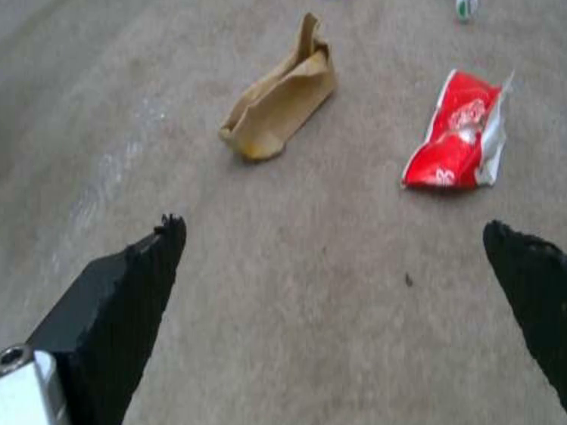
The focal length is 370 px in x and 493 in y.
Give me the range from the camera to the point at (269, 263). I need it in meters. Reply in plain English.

The camera is separated from the point at (269, 263) by 0.384 meters.

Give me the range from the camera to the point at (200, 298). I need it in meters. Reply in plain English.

The camera is separated from the point at (200, 298) by 0.369 meters.

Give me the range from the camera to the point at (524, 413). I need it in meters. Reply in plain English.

The camera is separated from the point at (524, 413) by 0.280 meters.

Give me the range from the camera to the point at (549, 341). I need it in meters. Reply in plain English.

The camera is separated from the point at (549, 341) by 0.092 meters.

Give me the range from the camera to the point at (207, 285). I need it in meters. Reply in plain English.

The camera is separated from the point at (207, 285) by 0.377 meters.

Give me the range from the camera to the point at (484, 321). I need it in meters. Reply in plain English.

The camera is separated from the point at (484, 321) by 0.324 meters.

